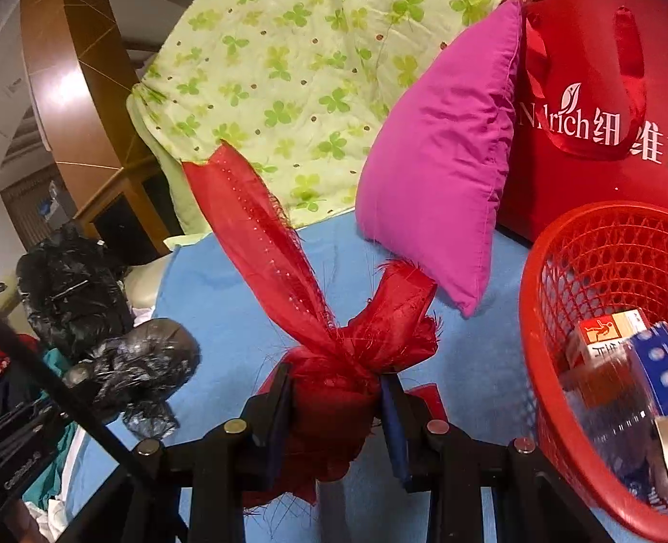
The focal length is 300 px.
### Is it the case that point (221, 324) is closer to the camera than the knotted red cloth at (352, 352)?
No

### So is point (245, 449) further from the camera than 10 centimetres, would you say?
No

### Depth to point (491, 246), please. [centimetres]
30.2

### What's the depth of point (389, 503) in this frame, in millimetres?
174

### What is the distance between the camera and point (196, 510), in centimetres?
4.1

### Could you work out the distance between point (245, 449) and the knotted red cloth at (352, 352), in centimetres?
5.2

